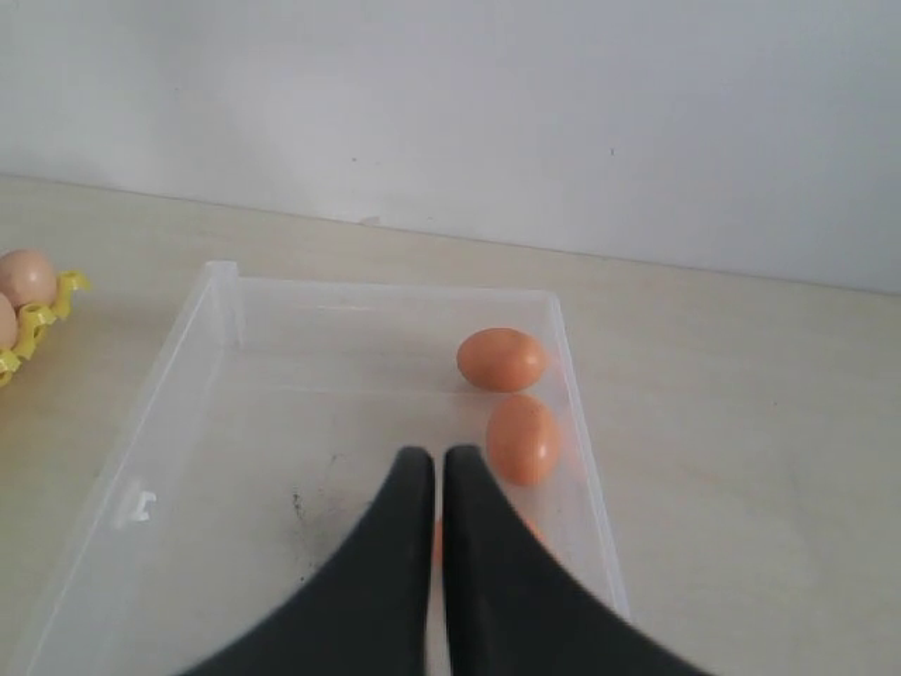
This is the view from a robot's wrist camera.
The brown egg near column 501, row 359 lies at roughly 0.448 metres from the camera.
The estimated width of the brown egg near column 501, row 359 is 0.042 metres.
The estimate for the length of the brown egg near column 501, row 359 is 0.059 metres.
